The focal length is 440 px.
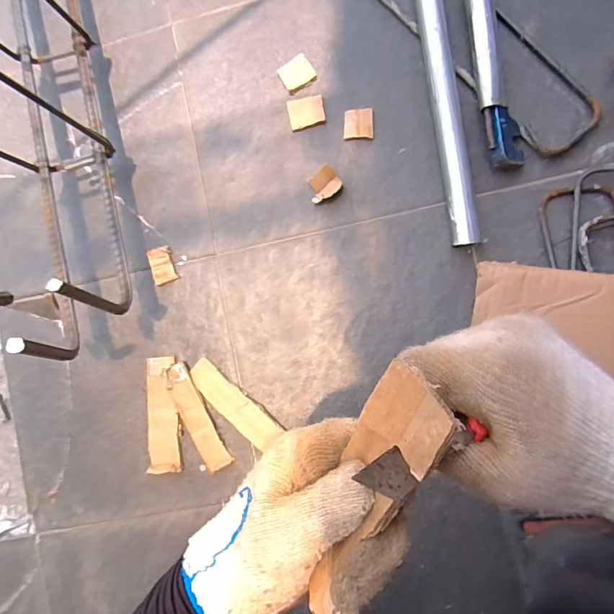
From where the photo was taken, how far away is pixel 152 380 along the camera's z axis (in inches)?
20.82

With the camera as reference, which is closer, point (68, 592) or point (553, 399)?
point (553, 399)

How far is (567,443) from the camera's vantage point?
0.634 feet

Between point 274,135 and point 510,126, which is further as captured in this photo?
point 274,135

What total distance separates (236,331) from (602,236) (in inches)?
16.98

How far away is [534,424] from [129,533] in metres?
0.547

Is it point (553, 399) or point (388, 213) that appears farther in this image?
point (388, 213)

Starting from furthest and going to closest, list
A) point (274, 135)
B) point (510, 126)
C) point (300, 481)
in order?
point (274, 135) → point (510, 126) → point (300, 481)

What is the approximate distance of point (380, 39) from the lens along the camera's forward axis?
1.685 feet

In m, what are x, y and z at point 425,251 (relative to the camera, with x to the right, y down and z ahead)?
(0.138, -0.065, 0.507)

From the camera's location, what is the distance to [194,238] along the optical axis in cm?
53.9

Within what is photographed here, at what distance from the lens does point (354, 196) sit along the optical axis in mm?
519

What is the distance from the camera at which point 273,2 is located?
1.761 feet

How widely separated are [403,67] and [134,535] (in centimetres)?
66.6

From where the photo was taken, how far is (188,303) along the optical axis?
53.8 centimetres

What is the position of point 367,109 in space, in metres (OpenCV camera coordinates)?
(0.071, -0.232, 0.511)

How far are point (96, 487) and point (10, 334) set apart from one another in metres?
0.227

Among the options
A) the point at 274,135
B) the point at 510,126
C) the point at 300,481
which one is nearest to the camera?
the point at 300,481

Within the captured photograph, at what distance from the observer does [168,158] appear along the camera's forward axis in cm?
54.1

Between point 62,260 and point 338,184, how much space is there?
32.5 cm

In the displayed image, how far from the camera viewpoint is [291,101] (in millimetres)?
525

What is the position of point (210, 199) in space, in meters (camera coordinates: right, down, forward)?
(-0.120, -0.133, 0.538)

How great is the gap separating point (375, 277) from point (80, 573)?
1.727 feet
